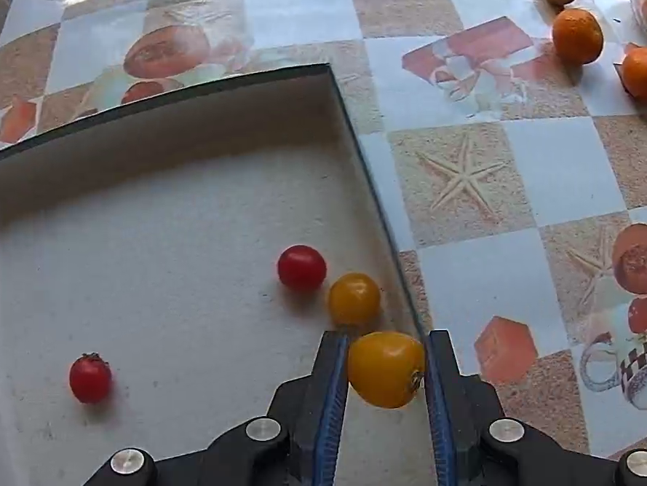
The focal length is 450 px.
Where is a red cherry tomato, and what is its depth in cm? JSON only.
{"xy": [299, 268], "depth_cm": 17.8}
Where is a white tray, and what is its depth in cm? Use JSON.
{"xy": [129, 234], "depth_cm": 18.5}
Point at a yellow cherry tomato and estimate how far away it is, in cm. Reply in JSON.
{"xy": [383, 363], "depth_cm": 11.0}
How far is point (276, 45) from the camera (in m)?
0.234
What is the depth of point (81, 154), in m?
0.180
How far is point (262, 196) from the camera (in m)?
0.202
